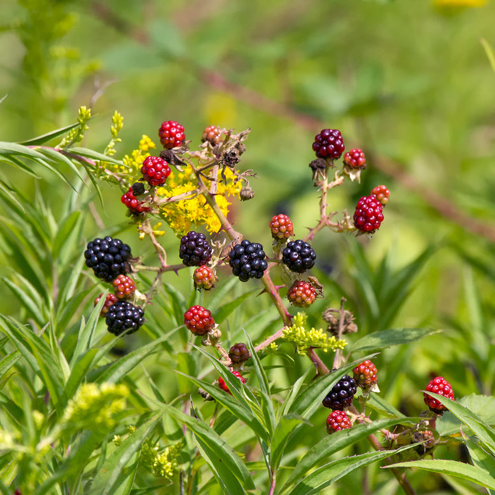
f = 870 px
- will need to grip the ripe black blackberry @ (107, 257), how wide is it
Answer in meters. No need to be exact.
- 0.02 metres.
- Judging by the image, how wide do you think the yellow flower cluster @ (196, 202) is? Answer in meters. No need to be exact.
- 0.03 metres.
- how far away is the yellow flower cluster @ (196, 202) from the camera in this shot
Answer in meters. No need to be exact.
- 0.37 metres.
